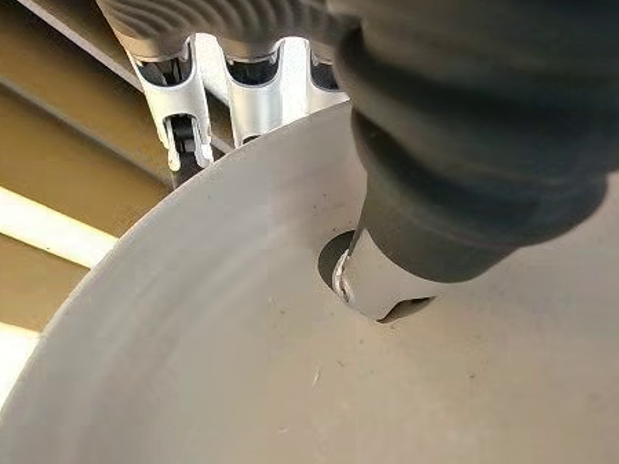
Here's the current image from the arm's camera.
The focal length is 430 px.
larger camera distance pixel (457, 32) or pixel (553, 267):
Pixel (553, 267).
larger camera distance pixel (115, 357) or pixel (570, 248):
Pixel (570, 248).
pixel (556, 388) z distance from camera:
111mm.
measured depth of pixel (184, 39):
102mm.
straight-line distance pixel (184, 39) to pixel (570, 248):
112mm.
